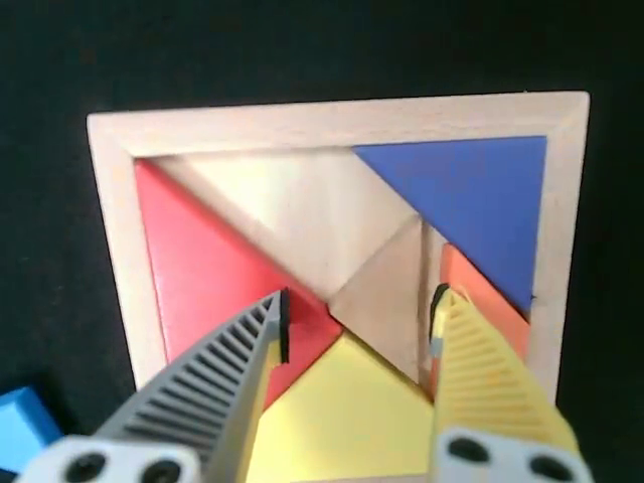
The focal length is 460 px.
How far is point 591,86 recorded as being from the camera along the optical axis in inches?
4.65

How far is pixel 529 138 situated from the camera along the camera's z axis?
0.396ft

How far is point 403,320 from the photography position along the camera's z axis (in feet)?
0.458

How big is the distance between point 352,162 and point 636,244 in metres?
0.085

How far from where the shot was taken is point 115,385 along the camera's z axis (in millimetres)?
142

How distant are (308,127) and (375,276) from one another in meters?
0.048

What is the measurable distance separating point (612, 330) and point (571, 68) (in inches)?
3.13

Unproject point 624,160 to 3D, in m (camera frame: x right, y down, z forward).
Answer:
(0.085, -0.021, 0.124)

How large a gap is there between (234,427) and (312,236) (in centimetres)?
5.9

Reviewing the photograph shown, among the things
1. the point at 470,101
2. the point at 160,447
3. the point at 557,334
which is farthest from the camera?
the point at 557,334

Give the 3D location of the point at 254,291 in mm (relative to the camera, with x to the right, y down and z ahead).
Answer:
(-16, 16, 132)

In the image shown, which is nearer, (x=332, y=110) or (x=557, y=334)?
(x=332, y=110)

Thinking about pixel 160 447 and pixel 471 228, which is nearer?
pixel 160 447

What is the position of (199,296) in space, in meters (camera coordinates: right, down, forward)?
(-0.032, 0.017, 0.132)

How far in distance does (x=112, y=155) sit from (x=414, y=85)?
8.0 centimetres

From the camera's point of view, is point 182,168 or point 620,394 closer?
point 182,168

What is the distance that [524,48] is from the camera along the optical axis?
0.115 metres

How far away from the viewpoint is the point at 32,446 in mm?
142

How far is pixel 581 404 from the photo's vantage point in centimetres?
14.8

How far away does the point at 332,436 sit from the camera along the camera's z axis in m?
0.146

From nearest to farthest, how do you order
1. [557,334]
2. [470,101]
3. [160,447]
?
[160,447] → [470,101] → [557,334]

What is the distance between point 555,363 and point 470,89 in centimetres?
8.9

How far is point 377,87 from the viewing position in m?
0.117
